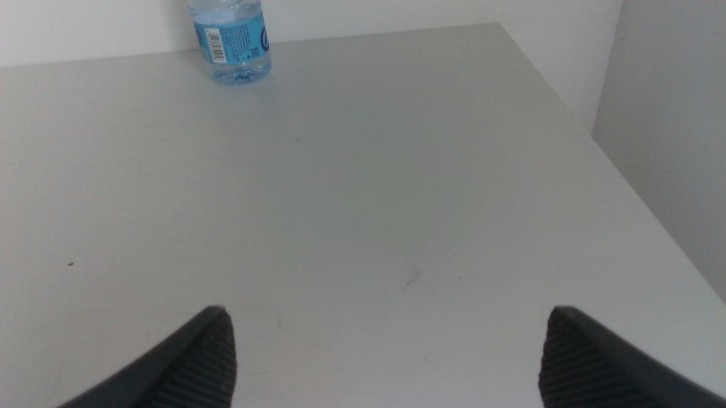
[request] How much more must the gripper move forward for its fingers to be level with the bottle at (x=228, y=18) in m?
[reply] 0.414
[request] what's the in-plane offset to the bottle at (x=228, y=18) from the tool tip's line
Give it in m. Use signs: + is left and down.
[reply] [+0.135, -0.066]
